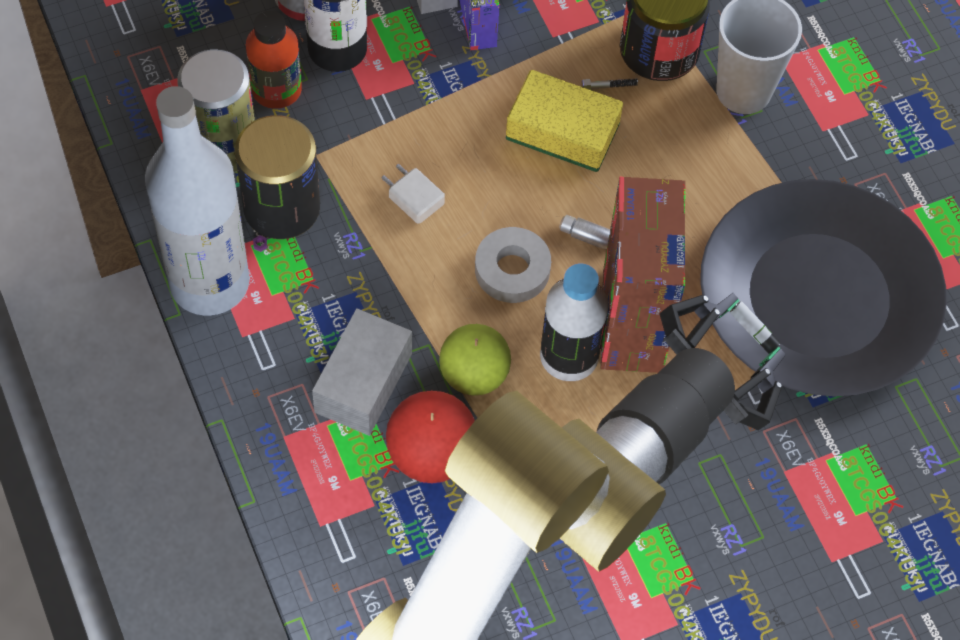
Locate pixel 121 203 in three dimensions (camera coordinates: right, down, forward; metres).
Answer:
(-0.345, -0.112, 1.900)

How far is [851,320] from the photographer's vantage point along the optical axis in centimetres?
185.9

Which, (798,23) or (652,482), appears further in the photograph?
(798,23)

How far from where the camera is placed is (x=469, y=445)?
1374mm

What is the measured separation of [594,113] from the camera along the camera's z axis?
1916 mm

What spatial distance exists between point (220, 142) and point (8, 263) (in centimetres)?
98.5

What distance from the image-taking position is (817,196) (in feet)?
6.250

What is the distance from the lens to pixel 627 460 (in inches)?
58.13

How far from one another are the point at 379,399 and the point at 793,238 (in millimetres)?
438

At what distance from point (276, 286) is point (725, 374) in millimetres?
477

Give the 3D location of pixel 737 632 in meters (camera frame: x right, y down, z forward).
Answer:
(0.224, 0.272, 1.719)

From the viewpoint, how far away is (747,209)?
1893 millimetres

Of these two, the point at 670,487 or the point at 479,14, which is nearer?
the point at 670,487

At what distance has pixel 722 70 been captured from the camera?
1924 millimetres

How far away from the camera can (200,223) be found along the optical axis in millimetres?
1698

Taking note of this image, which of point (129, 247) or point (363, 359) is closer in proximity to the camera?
point (363, 359)

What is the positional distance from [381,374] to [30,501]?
1.805ft

